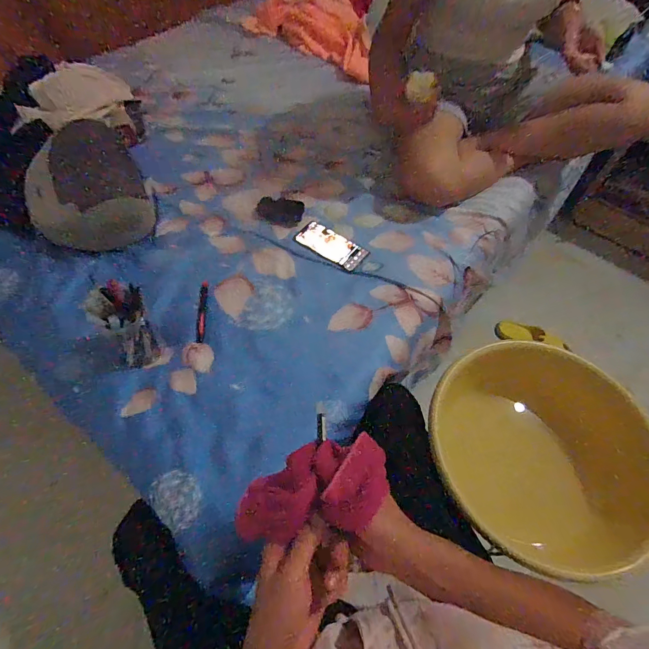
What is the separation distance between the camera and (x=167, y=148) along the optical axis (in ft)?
3.39

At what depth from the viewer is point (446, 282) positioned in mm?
797

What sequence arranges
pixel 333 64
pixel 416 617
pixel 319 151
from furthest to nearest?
pixel 333 64, pixel 319 151, pixel 416 617

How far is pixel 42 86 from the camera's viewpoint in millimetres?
934

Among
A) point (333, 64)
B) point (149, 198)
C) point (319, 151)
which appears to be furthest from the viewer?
point (333, 64)

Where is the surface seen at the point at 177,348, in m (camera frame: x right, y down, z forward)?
(-0.257, 0.041, 0.644)

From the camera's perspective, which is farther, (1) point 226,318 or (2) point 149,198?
(2) point 149,198

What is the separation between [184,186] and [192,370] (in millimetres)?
543

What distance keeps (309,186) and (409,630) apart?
87.3cm

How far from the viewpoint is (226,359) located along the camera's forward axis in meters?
0.66

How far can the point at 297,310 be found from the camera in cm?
72.3

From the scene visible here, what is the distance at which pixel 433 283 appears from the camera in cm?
78.2

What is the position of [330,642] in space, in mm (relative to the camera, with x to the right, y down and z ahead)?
(5, 273, 315)

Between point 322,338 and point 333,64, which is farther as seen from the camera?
point 333,64

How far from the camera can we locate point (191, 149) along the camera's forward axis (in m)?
1.04

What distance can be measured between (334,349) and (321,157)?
1.882 feet

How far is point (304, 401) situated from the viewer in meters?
0.64

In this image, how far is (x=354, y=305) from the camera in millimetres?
726

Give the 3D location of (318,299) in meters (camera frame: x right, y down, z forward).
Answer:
(-0.011, -0.050, 0.736)

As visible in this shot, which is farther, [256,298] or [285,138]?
[285,138]

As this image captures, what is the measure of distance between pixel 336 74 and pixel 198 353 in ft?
3.93

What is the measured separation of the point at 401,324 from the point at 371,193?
1.250ft

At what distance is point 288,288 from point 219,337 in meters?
0.17
